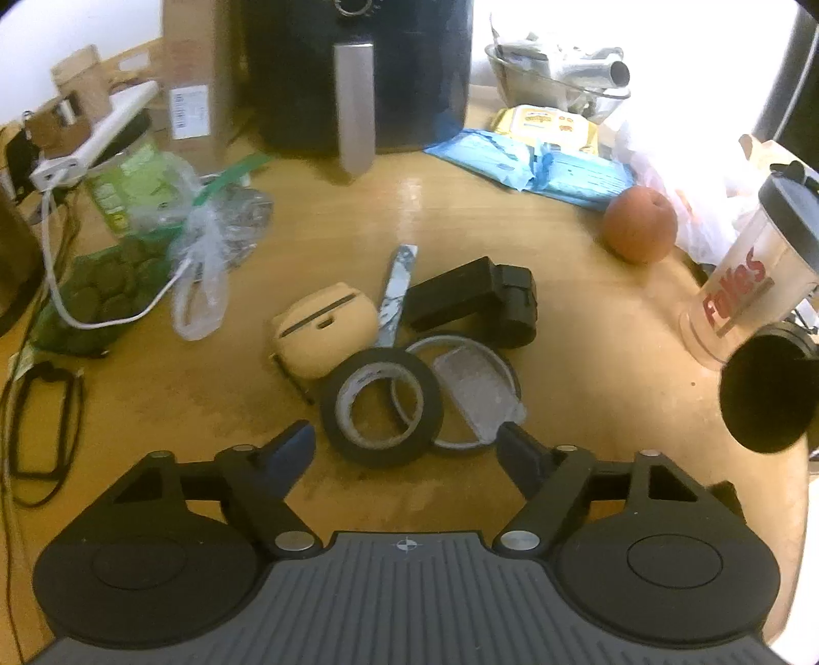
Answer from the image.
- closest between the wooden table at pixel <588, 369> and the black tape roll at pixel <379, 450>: The black tape roll
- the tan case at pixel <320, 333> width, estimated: 48 mm
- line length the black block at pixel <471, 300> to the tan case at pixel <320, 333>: 98 mm
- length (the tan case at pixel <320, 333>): 71 mm
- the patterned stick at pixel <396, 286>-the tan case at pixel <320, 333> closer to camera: The tan case
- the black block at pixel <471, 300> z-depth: 242 mm
